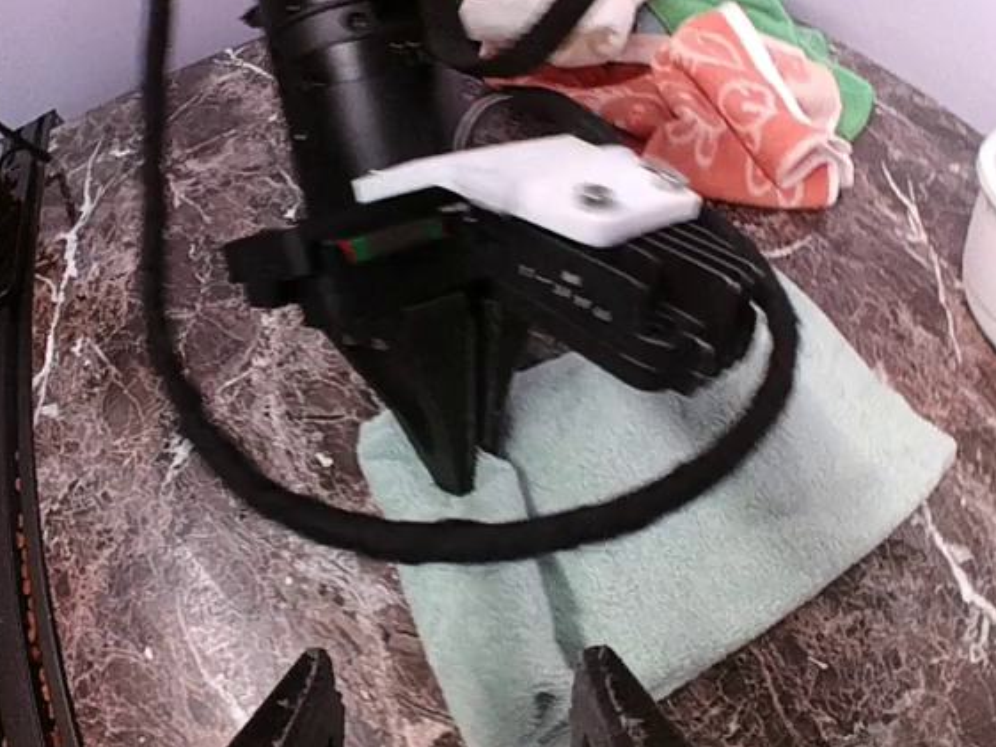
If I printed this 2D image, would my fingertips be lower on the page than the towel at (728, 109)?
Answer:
yes
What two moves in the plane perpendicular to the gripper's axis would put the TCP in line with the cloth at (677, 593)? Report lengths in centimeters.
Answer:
7.0 to the right, 5.3 down
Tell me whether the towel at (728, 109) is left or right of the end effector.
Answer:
right
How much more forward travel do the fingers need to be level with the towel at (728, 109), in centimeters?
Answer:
26.1
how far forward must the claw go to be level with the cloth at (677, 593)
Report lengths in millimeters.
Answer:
66
